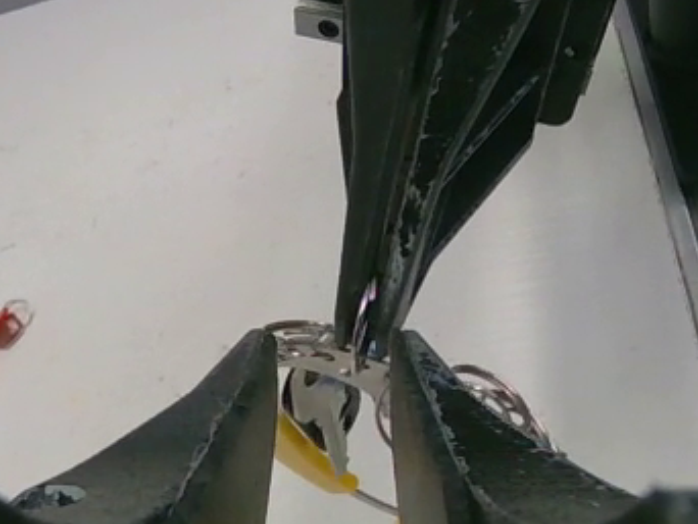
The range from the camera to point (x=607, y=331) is 37 cm.
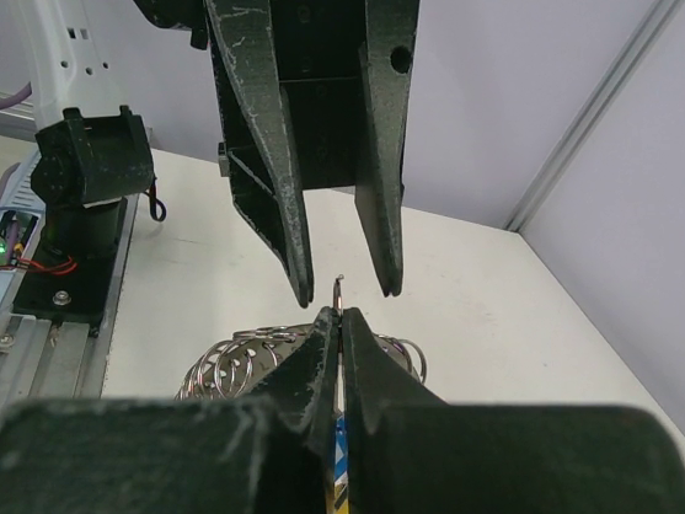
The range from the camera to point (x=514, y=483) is 3 cm.
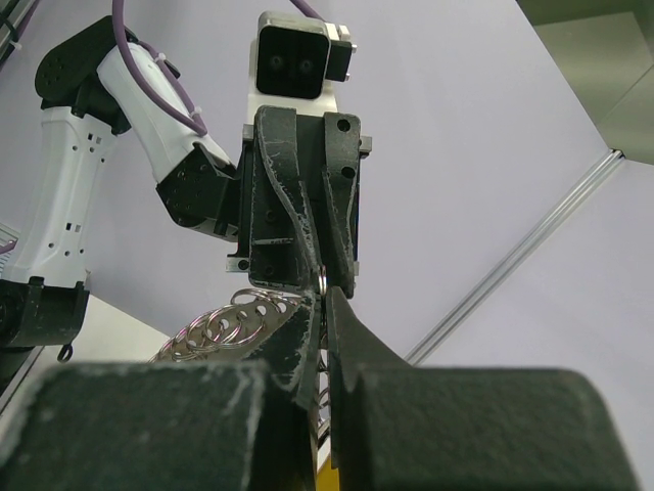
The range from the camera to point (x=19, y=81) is 60 cm.
